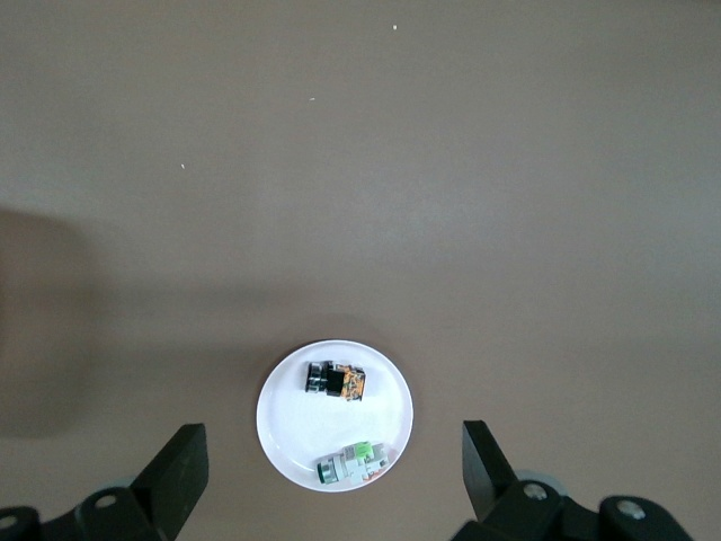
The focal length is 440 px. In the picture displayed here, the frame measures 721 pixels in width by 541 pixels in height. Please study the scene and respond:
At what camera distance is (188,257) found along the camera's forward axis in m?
0.503

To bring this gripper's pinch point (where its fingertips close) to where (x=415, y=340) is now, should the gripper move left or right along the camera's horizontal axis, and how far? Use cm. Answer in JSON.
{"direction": "right", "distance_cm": 7.4}

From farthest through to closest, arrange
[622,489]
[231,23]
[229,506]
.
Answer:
[622,489]
[229,506]
[231,23]

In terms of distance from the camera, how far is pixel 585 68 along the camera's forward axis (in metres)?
0.529

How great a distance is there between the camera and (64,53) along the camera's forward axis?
47.7 cm

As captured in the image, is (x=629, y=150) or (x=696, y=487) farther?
(x=696, y=487)

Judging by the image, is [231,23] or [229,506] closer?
[231,23]

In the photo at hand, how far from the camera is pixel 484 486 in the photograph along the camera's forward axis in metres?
0.120

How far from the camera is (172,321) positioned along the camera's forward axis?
0.506m

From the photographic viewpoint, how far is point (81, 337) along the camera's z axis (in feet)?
1.631

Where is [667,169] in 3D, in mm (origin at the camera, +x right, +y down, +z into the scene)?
(385, -130, 546)

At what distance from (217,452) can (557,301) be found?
17.89 inches

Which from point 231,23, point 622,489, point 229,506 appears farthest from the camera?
point 622,489

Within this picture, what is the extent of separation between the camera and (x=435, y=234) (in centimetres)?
52.6

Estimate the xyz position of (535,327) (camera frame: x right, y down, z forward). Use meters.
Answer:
(0.216, 0.069, 0.543)

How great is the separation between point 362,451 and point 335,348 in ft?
0.411

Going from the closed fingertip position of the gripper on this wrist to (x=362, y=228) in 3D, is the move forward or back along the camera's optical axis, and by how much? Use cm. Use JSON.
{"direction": "forward", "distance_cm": 35.4}

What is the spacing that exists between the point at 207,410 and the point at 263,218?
0.780 ft

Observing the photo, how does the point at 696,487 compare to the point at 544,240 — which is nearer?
the point at 544,240

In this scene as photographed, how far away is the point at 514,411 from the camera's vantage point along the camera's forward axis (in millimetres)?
548

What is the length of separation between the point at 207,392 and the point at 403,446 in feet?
0.795

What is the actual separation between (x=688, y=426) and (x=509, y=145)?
439 mm

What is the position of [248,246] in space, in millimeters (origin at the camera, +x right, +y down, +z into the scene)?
(-133, -30, 508)

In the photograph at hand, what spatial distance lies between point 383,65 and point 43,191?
41.2 centimetres

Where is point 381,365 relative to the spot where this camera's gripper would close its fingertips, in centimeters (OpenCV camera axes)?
(3.3, 5.2, 35.9)

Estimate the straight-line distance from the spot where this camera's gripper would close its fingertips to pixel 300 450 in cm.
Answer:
39.7

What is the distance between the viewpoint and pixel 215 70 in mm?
492
